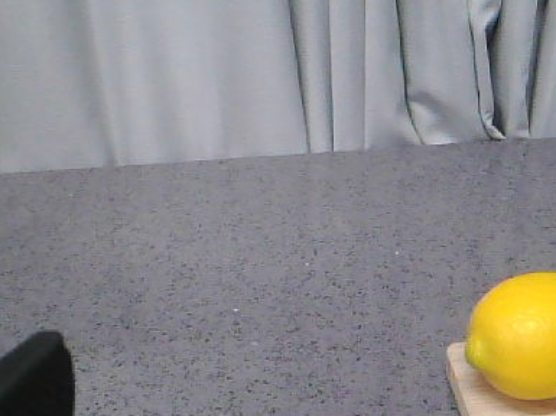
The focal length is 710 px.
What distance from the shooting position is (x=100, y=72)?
27.41 inches

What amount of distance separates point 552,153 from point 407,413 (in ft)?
1.268

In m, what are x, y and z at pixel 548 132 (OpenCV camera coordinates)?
(0.282, -0.079, 0.729)

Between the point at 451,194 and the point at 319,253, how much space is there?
152 millimetres

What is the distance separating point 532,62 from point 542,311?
39.8 cm

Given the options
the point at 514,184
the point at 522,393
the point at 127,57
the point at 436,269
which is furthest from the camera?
the point at 127,57

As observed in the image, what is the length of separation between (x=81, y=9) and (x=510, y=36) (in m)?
0.403

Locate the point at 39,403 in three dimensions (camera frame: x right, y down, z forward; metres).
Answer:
(-0.033, 0.027, 0.102)

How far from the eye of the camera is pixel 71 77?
2.244 feet

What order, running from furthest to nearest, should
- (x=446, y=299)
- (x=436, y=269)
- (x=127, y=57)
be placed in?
(x=127, y=57), (x=436, y=269), (x=446, y=299)

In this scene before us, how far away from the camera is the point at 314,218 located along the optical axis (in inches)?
24.18

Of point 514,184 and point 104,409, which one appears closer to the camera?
point 104,409

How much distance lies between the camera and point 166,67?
69.3 centimetres

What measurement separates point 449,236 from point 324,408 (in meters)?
0.213

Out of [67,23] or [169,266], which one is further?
[67,23]

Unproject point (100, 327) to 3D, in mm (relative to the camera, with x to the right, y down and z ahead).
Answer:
(-122, 82, 504)

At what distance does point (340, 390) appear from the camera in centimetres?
43.4

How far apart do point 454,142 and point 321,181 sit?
159 millimetres

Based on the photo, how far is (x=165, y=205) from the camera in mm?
650

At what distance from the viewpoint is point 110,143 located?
72.9cm

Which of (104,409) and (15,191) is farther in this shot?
(15,191)

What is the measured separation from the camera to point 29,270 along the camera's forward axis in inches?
22.44

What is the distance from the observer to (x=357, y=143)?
0.726 meters
